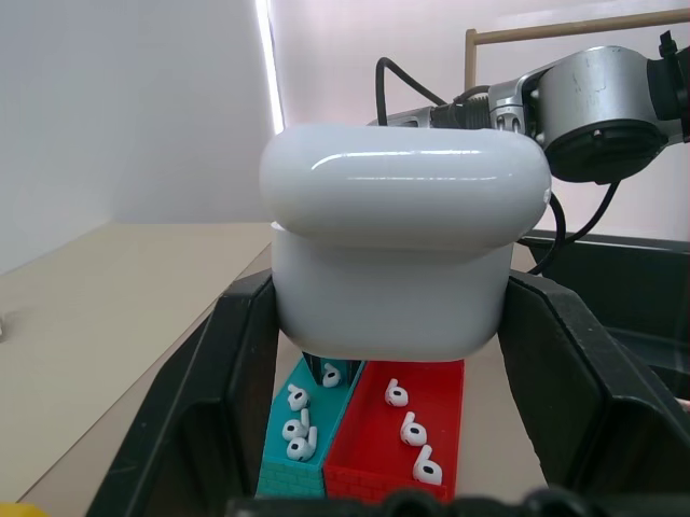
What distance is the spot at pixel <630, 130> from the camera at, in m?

Roughly 0.238 meters from the viewpoint.

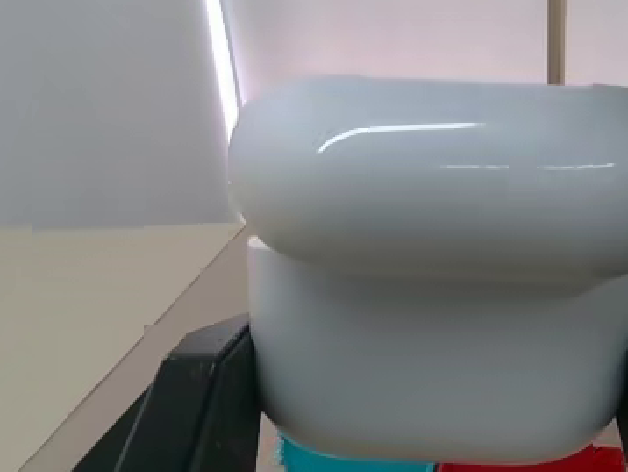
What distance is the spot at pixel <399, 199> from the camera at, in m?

Roughly 0.069 meters from the viewpoint.

